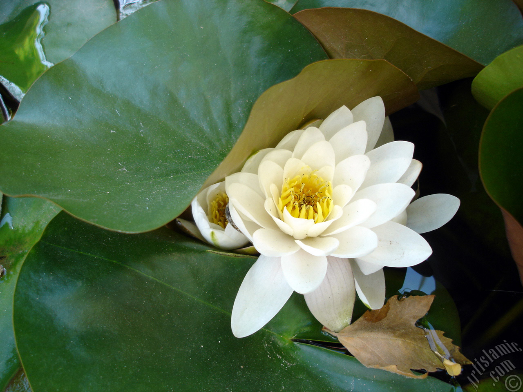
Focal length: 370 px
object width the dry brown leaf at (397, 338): 3.9cm.
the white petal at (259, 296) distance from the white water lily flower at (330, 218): 5.1cm.
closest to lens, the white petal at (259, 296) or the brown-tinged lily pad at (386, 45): The white petal.
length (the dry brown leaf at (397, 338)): 7.3cm.
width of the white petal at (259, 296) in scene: 2.2cm.
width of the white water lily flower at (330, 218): 11.9cm.
